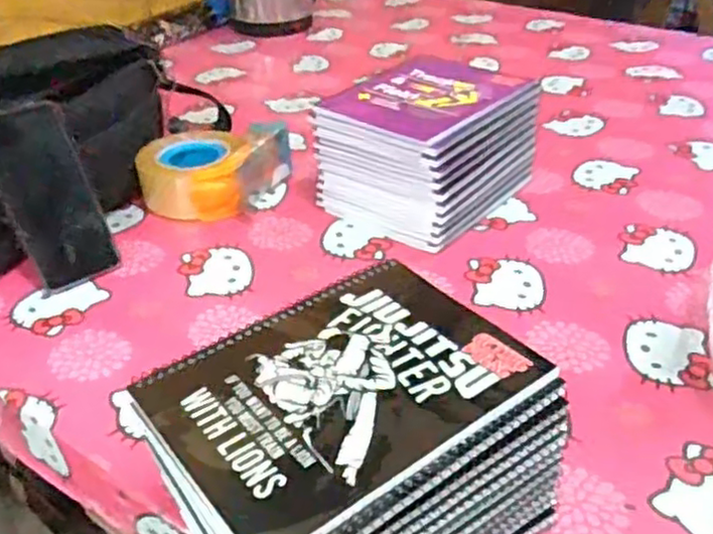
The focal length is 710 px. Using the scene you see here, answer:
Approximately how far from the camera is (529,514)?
0.420 metres

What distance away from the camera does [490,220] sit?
750 mm

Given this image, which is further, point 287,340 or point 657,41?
point 657,41

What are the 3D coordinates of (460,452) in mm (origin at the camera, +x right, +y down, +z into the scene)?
(53, 95, 355)

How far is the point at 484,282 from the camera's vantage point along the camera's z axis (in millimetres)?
659

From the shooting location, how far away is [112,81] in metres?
0.735

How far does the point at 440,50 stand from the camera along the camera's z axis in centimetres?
122.2

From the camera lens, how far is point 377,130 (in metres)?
0.676

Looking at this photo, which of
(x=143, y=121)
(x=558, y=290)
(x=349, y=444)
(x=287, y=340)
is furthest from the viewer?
(x=143, y=121)

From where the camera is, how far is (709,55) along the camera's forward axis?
1.153 m

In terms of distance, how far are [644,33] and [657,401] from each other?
0.925m

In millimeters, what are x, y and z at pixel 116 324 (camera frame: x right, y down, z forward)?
(-211, 51, 625)

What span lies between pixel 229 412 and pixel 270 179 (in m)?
0.471

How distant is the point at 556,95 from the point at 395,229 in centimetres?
46.2

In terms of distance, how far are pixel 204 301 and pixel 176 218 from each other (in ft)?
0.542

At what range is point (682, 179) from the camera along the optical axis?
0.801m

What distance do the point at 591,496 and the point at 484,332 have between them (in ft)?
0.460

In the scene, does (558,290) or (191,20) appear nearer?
(558,290)

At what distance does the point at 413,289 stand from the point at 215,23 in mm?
1016

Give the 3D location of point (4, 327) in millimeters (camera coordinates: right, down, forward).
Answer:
(-309, 54, 625)

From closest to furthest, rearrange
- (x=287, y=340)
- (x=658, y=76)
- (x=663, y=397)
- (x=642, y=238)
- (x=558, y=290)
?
(x=287, y=340) → (x=663, y=397) → (x=558, y=290) → (x=642, y=238) → (x=658, y=76)

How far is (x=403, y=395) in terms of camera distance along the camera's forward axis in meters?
0.383

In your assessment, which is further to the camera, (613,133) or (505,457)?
(613,133)
